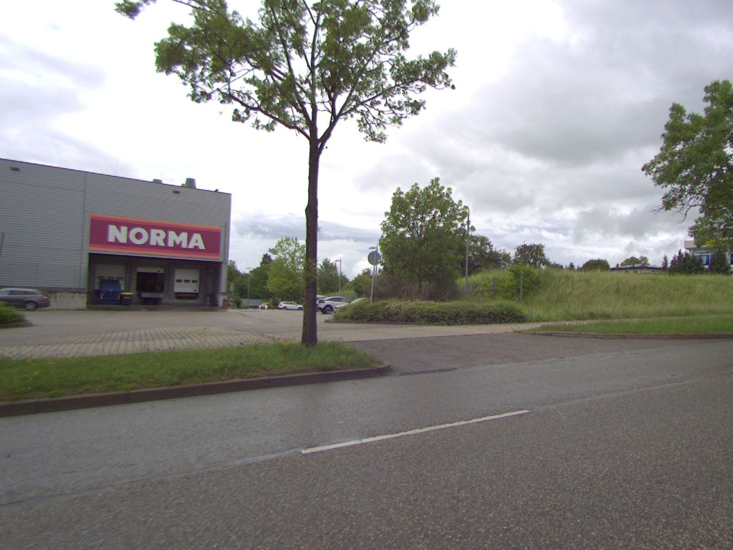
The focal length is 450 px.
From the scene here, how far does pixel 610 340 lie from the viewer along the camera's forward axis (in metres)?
12.3

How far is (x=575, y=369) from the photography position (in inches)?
319

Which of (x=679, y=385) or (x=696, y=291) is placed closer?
(x=679, y=385)

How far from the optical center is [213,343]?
9549 millimetres

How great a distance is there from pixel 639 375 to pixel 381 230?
16.8 m

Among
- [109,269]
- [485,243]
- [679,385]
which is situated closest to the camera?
[679,385]

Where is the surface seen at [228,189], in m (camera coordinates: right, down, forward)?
(-15.56, -9.28, 52.72)

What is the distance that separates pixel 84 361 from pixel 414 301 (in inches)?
451

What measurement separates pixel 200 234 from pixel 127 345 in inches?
1713

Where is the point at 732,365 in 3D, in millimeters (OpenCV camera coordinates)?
(7141, 1698, 8310)

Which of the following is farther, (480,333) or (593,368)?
(480,333)

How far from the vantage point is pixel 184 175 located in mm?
52979

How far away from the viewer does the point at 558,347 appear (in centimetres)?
1105

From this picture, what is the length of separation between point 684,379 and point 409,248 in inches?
603

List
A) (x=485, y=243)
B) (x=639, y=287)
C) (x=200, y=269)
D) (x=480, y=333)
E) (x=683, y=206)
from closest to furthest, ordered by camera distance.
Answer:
1. (x=480, y=333)
2. (x=683, y=206)
3. (x=639, y=287)
4. (x=200, y=269)
5. (x=485, y=243)

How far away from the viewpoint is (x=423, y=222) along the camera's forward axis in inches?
859

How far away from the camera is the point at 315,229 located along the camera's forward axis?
30.8ft

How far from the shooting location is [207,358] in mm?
7969

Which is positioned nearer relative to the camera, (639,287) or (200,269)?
(639,287)

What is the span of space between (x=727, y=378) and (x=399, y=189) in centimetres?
1689

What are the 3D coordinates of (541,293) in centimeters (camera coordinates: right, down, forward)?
(968, 98, 2434)

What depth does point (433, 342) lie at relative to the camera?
36.5 ft

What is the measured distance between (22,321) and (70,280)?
3304cm
